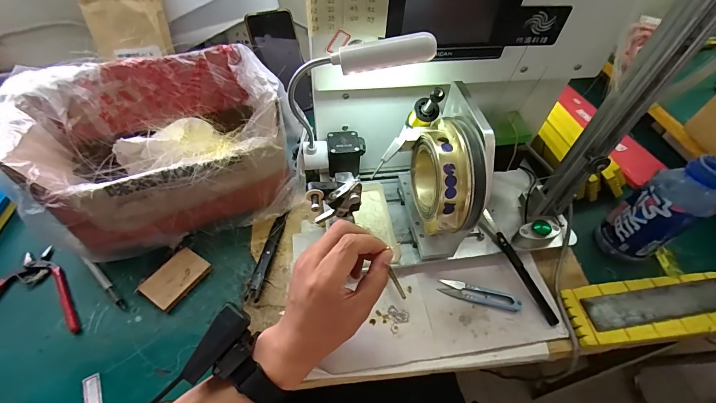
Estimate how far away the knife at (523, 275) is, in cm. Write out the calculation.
Edge pixels: (482, 215), (557, 324)
Actual size across the line of sight ≈ 17.6 cm
Apparent size = √((557 − 482)² + (324 − 215)²) = 132 px
Focal length ≈ 330 px
Depth = focal length × actual size ÷ apparent size = 330 × 17.6 ÷ 132 = 44.0 cm
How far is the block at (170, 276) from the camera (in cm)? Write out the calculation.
Edge pixels: (151, 301), (199, 255)
Actual size across the line of sight ≈ 8.3 cm
Apparent size = √((199 − 151)² + (301 − 255)²) = 66 px
Depth = focal length × actual size ÷ apparent size = 330 × 8.3 ÷ 66 = 41.5 cm
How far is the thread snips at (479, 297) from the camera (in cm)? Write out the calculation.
Edge pixels: (437, 288), (521, 309)
Actual size across the line of sight ≈ 11.0 cm
Apparent size = √((521 − 437)² + (309 − 288)²) = 87 px
Depth = focal length × actual size ÷ apparent size = 330 × 11.0 ÷ 87 = 41.7 cm
